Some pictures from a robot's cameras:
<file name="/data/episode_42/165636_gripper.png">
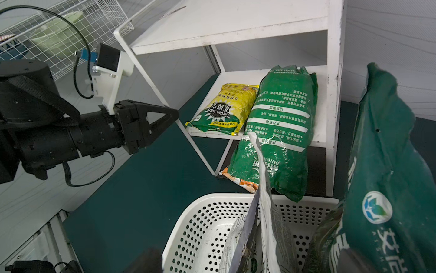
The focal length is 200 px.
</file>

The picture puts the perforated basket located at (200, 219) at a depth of 0.45m.
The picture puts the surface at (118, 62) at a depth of 0.33m.
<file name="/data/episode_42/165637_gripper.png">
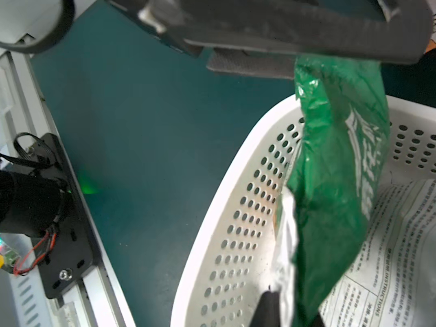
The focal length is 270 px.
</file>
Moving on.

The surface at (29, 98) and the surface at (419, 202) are 0.57m apart.
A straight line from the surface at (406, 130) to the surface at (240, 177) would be 0.13m long.
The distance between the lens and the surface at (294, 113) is 0.21m.
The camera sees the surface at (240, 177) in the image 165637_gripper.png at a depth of 0.22m.
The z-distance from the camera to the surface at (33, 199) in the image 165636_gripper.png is 0.68m.
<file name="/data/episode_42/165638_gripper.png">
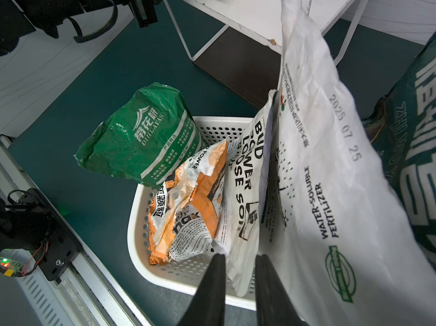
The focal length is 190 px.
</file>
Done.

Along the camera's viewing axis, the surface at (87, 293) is 0.37m out.
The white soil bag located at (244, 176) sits 0.19m from the camera.
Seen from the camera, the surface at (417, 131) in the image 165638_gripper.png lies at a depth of 0.10m.
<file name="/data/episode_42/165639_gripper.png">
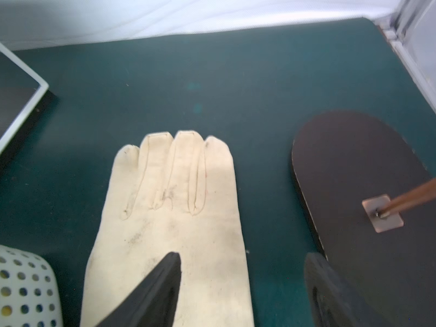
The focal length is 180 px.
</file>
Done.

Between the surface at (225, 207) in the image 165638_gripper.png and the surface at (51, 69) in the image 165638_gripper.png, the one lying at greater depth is the surface at (51, 69) in the image 165638_gripper.png.
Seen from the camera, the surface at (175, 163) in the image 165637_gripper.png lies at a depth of 0.36m.
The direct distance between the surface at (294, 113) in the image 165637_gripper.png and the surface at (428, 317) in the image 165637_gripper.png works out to 0.15m.
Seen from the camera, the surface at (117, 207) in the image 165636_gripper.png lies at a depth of 0.63m.
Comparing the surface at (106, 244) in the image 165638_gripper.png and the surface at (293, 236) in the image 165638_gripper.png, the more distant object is the surface at (106, 244) in the image 165638_gripper.png.
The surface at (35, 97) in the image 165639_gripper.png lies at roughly 0.30m from the camera.
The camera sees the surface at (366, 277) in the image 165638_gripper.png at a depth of 0.07m.
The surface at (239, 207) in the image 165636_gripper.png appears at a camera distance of 0.43m.
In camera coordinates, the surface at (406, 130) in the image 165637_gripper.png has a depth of 0.17m.
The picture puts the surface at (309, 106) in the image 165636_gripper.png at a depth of 0.32m.
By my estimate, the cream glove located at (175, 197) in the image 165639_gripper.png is 0.19m from the camera.
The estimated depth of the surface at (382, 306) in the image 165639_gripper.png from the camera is 0.13m.
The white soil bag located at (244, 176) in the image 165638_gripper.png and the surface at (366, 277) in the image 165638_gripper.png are 0.13m apart.
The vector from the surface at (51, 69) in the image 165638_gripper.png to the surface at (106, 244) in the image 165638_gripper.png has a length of 0.49m.
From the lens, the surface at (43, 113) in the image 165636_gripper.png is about 0.27m away.
